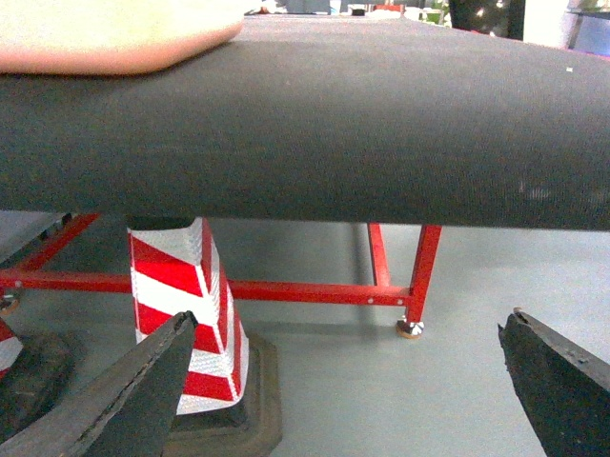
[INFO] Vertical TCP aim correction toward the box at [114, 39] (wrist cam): Up.
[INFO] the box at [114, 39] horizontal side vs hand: Left.
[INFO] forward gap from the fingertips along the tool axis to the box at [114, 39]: 16.6 centimeters.
